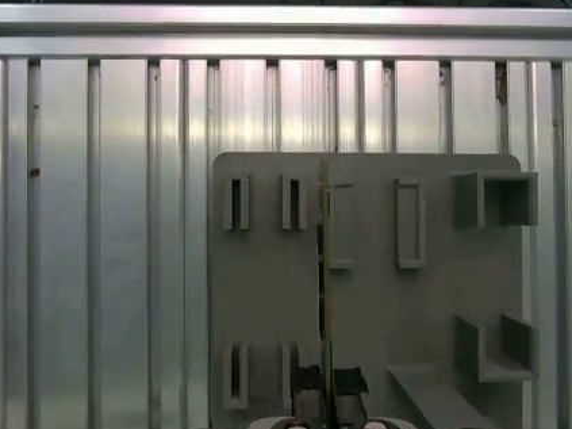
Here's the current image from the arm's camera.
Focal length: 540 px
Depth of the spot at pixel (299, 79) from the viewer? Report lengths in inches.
around 14.2 in
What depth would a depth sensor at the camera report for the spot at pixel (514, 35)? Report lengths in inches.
around 14.5 in
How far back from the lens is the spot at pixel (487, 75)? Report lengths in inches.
around 14.4 in
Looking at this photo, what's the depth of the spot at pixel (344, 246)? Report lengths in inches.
around 13.6 in
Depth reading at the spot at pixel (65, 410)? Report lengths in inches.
around 14.1 in
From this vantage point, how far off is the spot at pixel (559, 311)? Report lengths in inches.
around 14.6 in
